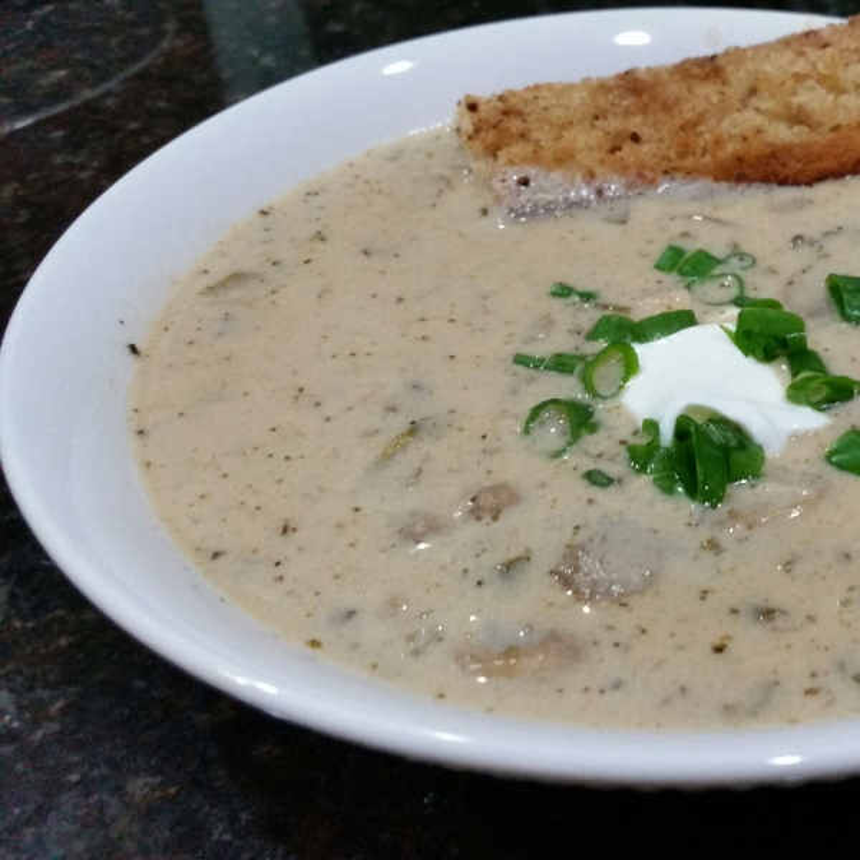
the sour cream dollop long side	35 millimeters
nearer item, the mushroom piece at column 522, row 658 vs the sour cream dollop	The mushroom piece
